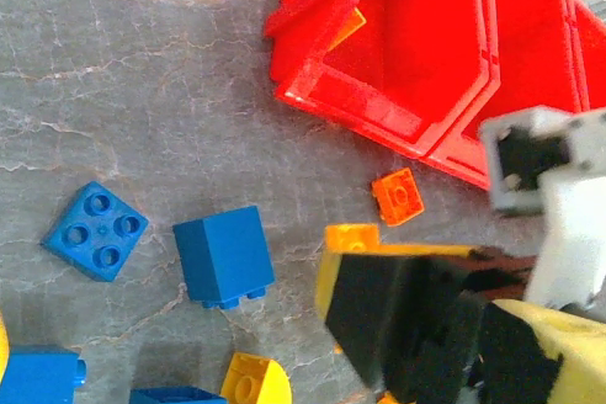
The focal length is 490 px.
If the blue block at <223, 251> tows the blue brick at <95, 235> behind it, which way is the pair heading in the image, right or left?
right
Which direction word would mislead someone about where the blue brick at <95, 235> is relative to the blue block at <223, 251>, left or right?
right
